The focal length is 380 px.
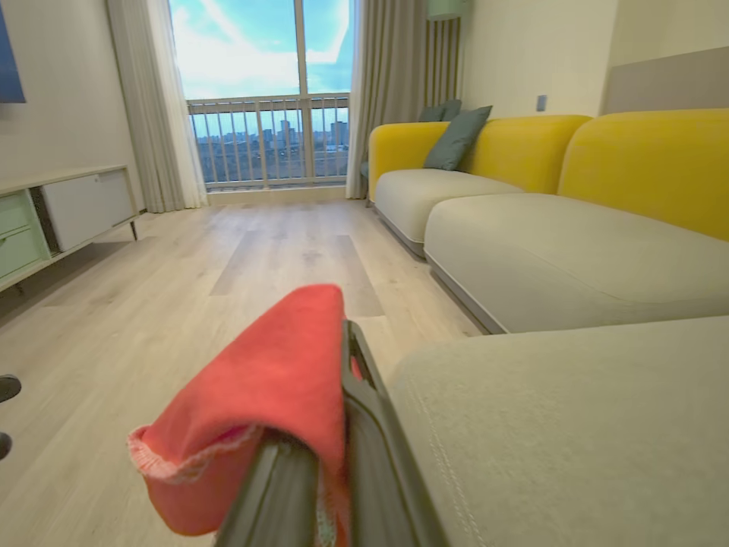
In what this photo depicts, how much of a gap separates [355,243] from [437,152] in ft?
3.35

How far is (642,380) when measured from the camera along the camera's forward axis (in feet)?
1.49

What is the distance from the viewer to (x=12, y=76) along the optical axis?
1743 millimetres

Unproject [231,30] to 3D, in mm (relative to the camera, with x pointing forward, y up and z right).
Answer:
(3465, 2314, -1254)

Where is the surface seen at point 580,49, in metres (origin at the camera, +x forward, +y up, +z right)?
(2.118, 1.215, 1.166)

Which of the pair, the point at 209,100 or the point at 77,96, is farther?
the point at 209,100

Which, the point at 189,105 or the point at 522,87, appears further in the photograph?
the point at 189,105

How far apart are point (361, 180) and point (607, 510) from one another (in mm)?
3770

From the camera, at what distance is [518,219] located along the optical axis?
127.4cm

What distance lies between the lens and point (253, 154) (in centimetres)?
391.1

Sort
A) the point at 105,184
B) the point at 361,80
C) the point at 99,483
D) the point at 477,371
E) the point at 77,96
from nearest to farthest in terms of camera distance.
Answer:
the point at 477,371 → the point at 99,483 → the point at 105,184 → the point at 77,96 → the point at 361,80

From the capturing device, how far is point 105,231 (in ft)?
6.91

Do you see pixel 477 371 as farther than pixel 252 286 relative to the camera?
No

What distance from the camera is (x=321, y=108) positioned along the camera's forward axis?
12.727ft

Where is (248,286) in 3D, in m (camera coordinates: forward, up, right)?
(1.758, -0.067, -0.550)

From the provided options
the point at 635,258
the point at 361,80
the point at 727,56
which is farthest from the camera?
the point at 361,80

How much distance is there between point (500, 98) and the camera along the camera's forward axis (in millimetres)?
2961

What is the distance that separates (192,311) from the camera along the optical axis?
1.52m

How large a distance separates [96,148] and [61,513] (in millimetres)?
2822

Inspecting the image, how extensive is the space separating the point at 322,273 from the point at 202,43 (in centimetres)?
299.5

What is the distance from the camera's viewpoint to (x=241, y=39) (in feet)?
11.52

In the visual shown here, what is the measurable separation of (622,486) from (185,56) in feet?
14.12

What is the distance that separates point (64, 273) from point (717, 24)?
3.37 meters
